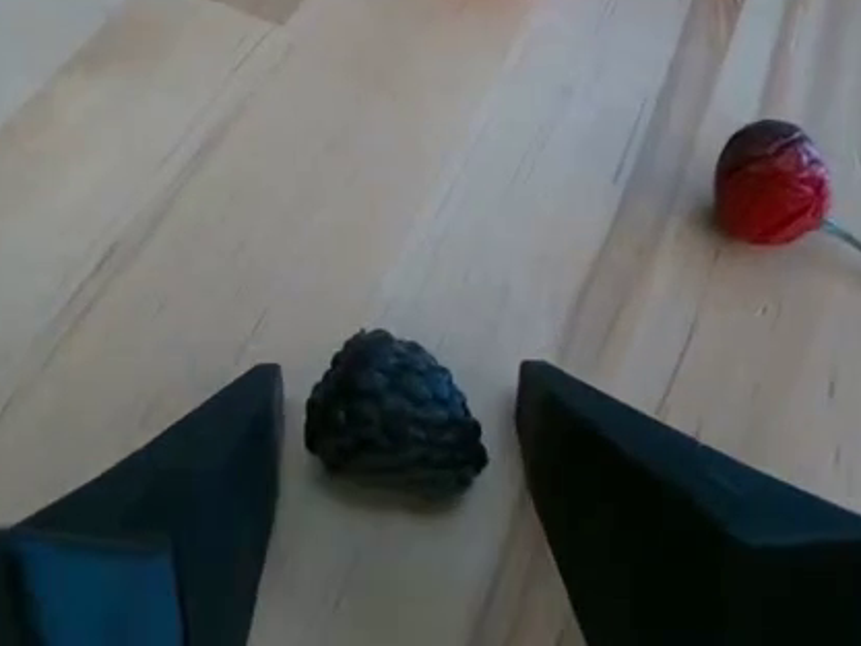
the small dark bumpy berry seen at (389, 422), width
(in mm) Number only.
25
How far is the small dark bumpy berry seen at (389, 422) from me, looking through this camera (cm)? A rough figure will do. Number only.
10
